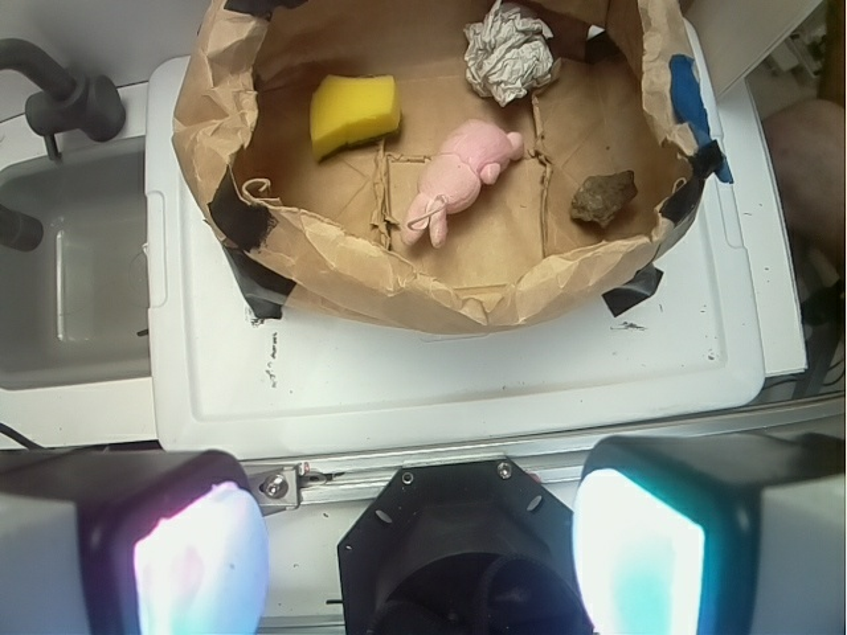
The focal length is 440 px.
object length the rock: 4 centimetres
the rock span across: 3 centimetres
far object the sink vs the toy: the sink
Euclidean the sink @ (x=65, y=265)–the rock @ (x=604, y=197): 40 centimetres
